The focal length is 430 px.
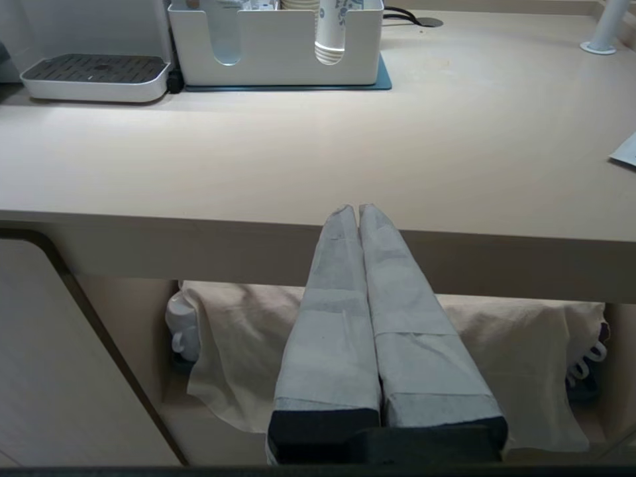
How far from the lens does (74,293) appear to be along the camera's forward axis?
51.7 cm

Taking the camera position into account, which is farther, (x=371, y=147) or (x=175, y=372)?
(x=175, y=372)

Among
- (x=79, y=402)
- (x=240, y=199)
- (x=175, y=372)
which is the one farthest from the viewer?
(x=175, y=372)

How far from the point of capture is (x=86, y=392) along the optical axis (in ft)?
2.31

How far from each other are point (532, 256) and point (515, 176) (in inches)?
3.92

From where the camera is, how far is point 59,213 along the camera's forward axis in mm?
428

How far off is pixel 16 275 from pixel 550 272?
58.8 cm

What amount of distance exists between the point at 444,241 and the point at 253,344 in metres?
0.46

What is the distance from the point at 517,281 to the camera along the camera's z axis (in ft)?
1.48

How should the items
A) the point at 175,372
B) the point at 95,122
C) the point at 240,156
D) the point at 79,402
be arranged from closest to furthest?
1. the point at 240,156
2. the point at 95,122
3. the point at 79,402
4. the point at 175,372

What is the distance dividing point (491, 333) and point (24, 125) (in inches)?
29.35

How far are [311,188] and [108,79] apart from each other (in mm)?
344

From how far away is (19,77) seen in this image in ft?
2.04

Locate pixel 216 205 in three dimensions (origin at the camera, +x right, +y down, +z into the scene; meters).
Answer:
(-0.102, -0.034, 0.434)

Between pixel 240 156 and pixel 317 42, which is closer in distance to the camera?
pixel 240 156

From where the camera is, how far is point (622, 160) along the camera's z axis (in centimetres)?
48.9

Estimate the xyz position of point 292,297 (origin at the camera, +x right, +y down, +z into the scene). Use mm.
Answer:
(-45, 102, 747)

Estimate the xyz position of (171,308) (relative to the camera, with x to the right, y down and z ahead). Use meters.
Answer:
(-0.250, 0.119, 0.736)

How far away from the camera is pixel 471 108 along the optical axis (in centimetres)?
58.8

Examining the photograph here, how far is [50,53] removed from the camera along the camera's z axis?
2.075ft

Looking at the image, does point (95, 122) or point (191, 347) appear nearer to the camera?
point (95, 122)

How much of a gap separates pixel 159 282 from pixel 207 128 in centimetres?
31.2

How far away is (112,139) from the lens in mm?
527
